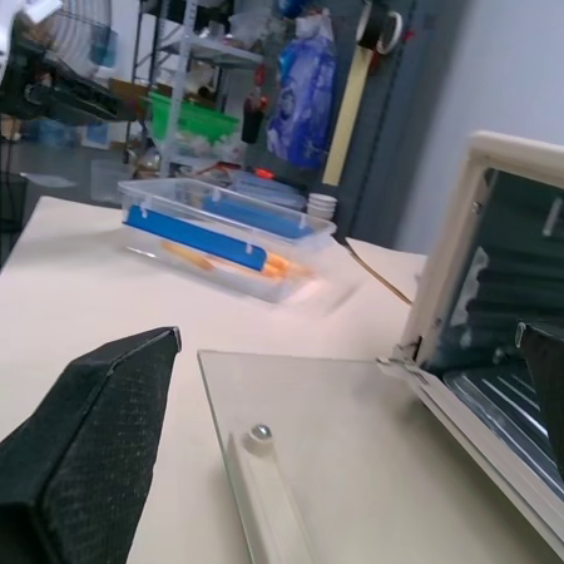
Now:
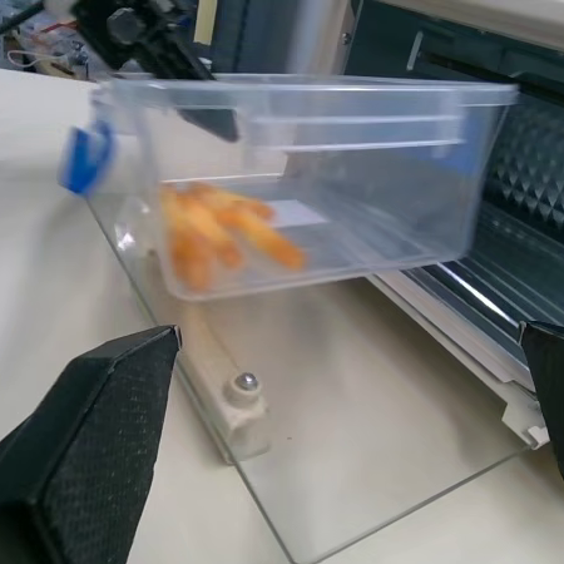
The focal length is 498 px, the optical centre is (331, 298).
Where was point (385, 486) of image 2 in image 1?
out of view
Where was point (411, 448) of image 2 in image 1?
out of view
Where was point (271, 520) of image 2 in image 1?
out of view
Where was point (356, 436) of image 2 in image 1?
out of view
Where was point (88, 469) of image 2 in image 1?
on the gripper
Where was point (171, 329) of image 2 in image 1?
on the gripper
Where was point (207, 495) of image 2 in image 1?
out of view
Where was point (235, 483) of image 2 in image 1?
out of view
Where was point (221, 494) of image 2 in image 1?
out of view
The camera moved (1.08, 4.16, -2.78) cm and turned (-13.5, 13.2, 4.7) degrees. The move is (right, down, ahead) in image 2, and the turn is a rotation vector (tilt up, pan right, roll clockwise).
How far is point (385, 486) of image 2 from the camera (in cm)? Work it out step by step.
In image 1: out of view, so can't triangulate
Depth by eye ≈ 20.9 cm
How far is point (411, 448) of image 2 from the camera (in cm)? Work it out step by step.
In image 1: out of view, so can't triangulate
Depth by eye ≈ 23.3 cm
